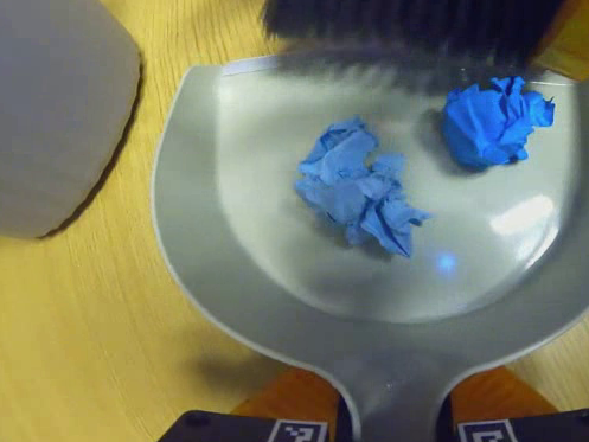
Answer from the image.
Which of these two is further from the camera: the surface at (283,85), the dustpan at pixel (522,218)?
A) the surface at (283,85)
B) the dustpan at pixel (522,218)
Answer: A
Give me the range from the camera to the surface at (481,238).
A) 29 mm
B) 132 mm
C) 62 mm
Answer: B
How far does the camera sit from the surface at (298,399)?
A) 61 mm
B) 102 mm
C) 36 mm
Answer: B
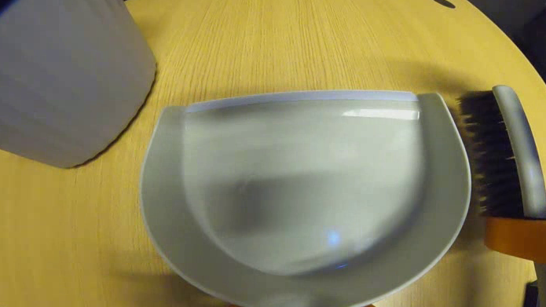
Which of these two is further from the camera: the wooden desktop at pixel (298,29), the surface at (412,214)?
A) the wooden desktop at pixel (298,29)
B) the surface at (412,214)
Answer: A
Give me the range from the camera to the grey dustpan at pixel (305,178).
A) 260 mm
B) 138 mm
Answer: B
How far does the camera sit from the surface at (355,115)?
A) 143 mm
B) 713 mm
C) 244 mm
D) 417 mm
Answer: A
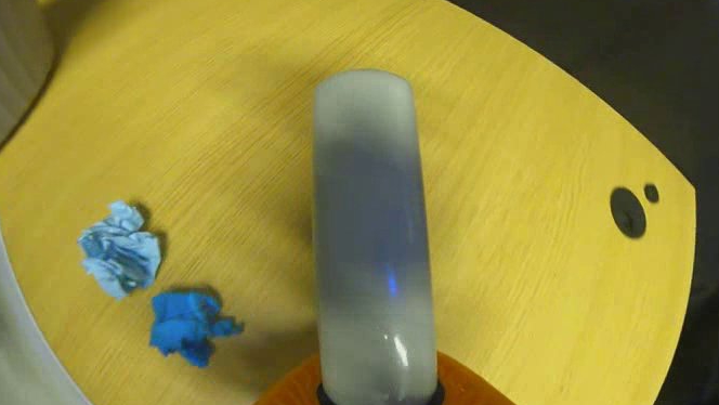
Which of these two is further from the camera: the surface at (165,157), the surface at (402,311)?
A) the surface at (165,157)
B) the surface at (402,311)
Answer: A
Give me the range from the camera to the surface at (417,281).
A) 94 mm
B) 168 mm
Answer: A
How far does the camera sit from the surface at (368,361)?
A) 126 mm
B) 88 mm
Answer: B
